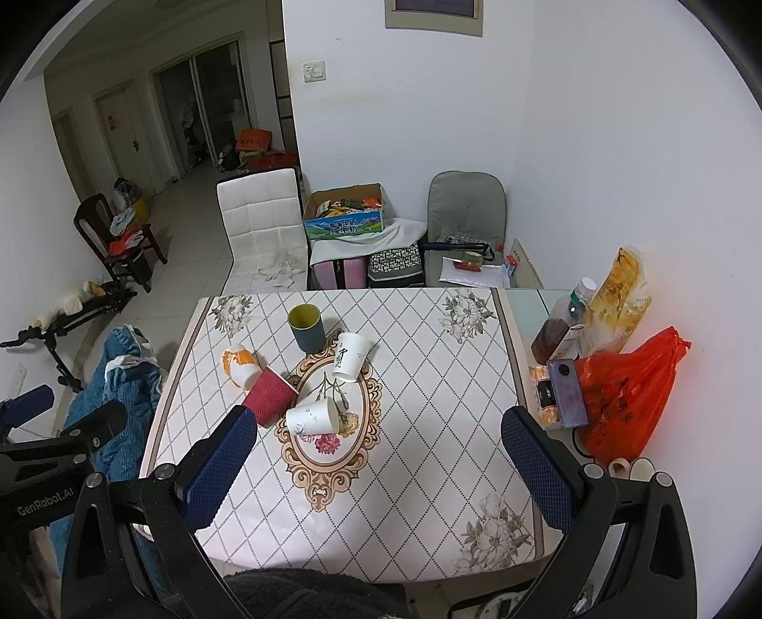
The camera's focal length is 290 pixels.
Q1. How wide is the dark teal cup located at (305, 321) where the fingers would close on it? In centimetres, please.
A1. Around 6.5 cm across.

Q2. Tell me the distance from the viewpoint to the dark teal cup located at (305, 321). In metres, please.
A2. 0.630 m.

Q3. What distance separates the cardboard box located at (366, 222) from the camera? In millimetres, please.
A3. 1175 mm.

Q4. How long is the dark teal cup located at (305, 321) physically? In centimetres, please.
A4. Probably 11.4 cm.

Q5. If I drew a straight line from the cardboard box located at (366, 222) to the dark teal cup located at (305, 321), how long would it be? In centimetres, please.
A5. 69.3 cm

